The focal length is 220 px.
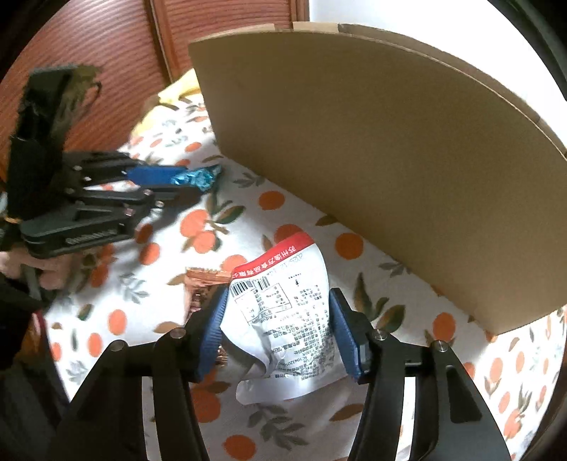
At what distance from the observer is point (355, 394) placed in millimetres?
92

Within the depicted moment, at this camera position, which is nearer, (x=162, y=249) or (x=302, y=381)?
(x=302, y=381)

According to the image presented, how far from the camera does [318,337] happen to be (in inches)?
3.72

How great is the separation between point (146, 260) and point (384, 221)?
0.169 metres

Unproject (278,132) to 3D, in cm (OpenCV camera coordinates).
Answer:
(0.0, -6.4, 12.7)

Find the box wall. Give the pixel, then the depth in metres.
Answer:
(389,159), 0.085 metres

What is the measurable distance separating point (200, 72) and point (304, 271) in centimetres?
16.4

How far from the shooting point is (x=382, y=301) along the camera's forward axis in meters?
0.120

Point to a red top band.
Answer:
(273, 257)

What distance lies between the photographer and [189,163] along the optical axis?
0.208 m

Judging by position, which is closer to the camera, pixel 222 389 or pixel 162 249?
pixel 222 389

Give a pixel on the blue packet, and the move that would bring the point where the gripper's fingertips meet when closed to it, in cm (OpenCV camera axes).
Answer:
(196, 178), offset (-6.6, -8.2, 3.4)

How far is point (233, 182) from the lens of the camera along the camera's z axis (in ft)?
0.603

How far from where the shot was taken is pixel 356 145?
3.68 inches

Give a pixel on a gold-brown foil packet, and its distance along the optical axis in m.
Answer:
(202,280), 0.129 m

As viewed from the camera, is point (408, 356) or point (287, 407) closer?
point (408, 356)

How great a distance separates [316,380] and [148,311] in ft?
0.381

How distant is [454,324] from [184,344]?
16.1cm

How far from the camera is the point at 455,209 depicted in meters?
0.073

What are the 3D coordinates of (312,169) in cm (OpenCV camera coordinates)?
(2.1, -4.1, 13.1)

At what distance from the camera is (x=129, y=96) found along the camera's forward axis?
48.9cm
